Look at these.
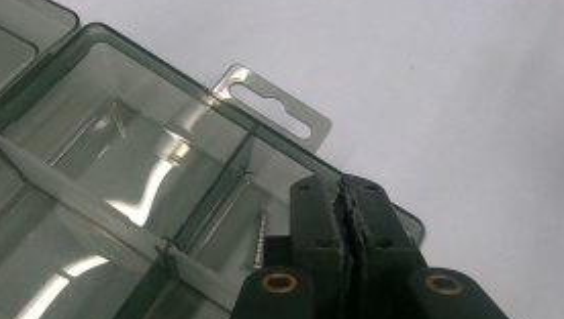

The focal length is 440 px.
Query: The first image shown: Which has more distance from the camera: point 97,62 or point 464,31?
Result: point 464,31
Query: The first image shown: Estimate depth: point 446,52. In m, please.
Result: 0.23 m
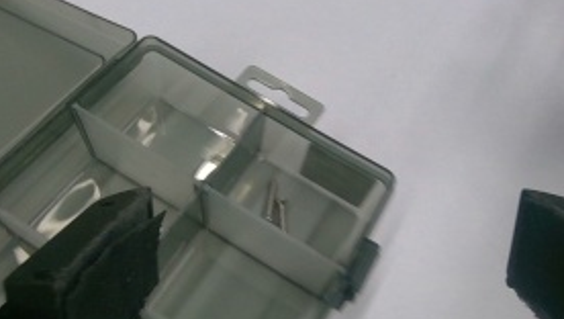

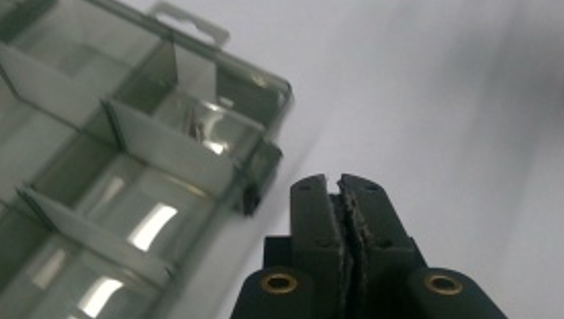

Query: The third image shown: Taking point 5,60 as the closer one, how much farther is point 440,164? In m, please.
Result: 0.04 m
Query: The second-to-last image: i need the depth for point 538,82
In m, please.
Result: 0.29 m
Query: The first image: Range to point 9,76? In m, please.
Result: 0.17 m
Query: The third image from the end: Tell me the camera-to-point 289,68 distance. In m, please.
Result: 0.21 m
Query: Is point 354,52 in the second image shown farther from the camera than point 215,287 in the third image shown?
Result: yes
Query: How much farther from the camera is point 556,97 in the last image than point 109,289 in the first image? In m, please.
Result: 0.13 m
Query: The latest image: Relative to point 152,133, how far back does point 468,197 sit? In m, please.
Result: 0.04 m
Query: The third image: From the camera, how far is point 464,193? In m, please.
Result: 0.24 m
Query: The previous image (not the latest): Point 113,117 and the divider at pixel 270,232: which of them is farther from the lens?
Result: point 113,117
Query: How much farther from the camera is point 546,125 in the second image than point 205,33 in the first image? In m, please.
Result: 0.06 m
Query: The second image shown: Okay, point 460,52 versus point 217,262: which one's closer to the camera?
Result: point 217,262
